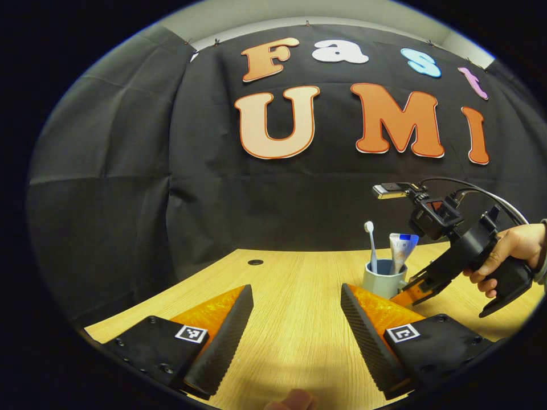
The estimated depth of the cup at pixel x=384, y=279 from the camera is 26.8 cm.
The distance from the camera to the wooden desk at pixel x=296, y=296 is 39.2 cm.
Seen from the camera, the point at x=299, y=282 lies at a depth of 46.3 cm.
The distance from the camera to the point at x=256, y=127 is 62.4 cm.
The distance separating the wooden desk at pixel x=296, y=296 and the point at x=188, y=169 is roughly 59.7 cm.
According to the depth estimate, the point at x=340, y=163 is 58.1 cm from the camera.
